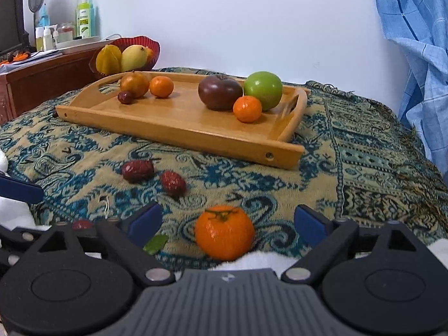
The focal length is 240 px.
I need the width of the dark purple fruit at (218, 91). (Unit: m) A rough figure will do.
About 0.06 metres.
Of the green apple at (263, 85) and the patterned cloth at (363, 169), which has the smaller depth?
It's the patterned cloth.
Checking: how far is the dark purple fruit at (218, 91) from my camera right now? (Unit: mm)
Depth: 327 millimetres.
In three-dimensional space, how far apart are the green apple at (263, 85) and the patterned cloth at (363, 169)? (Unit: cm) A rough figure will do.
About 17 centimetres apart.
